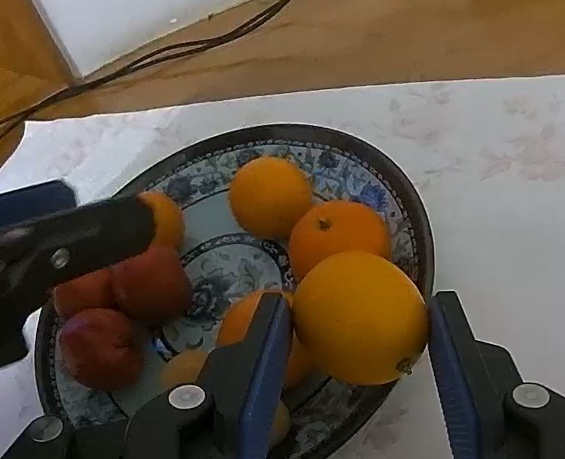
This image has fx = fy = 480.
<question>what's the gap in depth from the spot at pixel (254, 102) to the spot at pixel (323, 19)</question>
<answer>by 5.8 centimeters</answer>
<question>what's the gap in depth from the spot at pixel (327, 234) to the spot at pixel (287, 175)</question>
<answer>by 3.1 centimeters</answer>
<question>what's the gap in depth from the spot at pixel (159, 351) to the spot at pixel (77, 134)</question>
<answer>by 18.7 centimeters</answer>
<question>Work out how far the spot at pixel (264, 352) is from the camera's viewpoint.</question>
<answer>The depth is 9.9 centimeters.</answer>
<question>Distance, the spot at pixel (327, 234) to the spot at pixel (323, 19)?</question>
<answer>approx 27.4 centimeters</answer>
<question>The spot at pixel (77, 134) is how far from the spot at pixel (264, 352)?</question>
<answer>~34.0 centimeters</answer>
